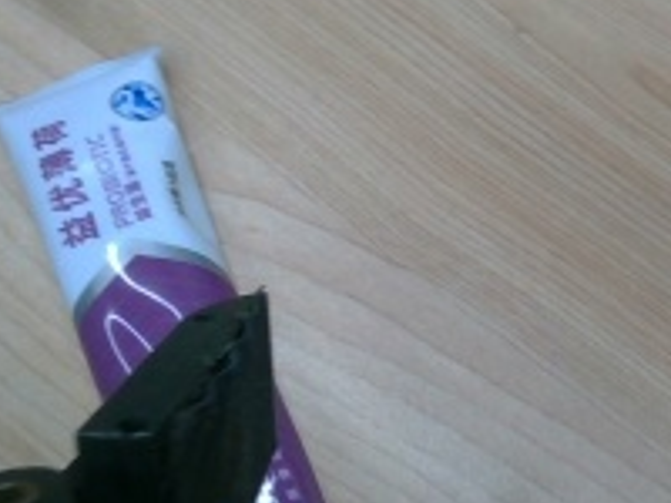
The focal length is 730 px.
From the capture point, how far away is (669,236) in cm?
18.5

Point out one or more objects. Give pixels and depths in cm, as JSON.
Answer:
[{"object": "toothpaste tube", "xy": [145, 269], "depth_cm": 16.5}]

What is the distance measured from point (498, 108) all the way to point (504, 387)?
80mm

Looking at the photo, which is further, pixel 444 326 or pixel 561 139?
pixel 561 139

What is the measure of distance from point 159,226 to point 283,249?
0.03 metres

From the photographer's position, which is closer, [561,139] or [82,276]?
[82,276]

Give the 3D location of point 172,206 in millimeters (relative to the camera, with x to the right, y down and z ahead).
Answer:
(-36, -10, 175)

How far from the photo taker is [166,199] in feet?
0.57

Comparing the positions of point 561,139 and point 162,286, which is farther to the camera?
point 561,139

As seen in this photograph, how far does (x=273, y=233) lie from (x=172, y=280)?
34 millimetres

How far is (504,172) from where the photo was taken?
195mm

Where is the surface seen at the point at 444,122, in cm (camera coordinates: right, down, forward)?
(3.1, -3.6, 20.2)

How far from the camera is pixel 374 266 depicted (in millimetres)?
185

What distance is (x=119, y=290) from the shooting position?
163 mm

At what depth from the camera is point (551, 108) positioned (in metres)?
0.20

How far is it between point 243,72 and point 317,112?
2.4 centimetres

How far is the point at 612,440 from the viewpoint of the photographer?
0.537 ft

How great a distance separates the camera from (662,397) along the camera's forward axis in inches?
6.58
